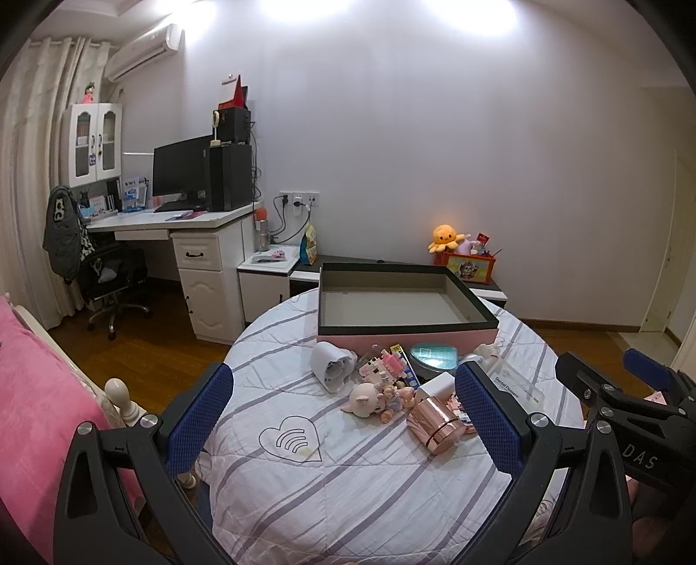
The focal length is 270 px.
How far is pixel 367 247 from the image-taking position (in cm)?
163.4

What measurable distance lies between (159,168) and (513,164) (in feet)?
7.59

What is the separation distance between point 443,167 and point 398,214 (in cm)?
39.8

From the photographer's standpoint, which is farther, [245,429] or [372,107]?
[372,107]

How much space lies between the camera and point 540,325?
5.449 feet

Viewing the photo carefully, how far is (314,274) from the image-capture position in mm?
1405

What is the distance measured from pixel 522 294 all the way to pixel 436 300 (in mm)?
1529

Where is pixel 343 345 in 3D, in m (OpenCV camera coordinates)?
(0.003, 0.081, 0.360)

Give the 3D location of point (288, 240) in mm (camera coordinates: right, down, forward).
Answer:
(-339, -291, 1667)

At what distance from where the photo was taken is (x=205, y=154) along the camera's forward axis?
3.826 feet

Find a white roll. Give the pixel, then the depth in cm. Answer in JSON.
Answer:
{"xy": [333, 367], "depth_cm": 33.2}

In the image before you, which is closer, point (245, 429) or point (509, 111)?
point (245, 429)

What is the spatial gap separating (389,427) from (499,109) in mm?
1752

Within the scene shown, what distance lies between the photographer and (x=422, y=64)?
1.11m

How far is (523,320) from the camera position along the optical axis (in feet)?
5.50

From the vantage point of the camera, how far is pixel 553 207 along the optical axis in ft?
4.33

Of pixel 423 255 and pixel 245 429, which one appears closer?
pixel 245 429

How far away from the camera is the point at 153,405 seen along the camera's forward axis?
95.8 cm
